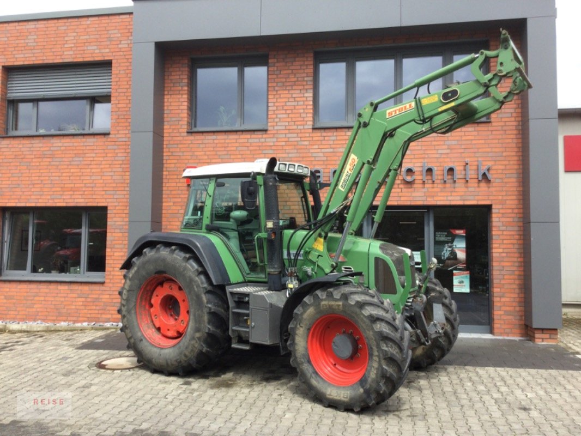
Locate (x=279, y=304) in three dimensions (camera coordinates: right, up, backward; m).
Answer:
(-0.12, -0.96, -5.20)

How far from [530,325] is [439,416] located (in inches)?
150

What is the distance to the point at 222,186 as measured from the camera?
235 inches

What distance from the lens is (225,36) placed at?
831 centimetres

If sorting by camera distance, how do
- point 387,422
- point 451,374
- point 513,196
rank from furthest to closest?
point 513,196 → point 451,374 → point 387,422

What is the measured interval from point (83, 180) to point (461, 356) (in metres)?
7.19

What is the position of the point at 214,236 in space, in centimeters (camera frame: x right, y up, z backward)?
(-95, -23, -585)

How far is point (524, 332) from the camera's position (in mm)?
7605

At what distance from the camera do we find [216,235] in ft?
19.4

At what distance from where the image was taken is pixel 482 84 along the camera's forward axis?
4645 mm

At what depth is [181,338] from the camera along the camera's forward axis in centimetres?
559

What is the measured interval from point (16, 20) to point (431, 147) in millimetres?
8268

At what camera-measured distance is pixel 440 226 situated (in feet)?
26.9

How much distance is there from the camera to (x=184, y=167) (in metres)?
8.70

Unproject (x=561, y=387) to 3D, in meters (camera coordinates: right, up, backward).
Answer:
(3.03, -1.90, -5.25)

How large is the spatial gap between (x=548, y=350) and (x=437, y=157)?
3428 millimetres

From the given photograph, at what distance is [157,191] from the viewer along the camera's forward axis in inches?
337

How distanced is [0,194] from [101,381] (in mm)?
5453

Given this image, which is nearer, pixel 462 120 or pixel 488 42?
pixel 462 120

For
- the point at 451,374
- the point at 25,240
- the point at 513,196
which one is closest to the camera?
the point at 451,374

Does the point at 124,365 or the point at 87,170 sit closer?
the point at 124,365

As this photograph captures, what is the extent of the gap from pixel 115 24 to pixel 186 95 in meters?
1.91
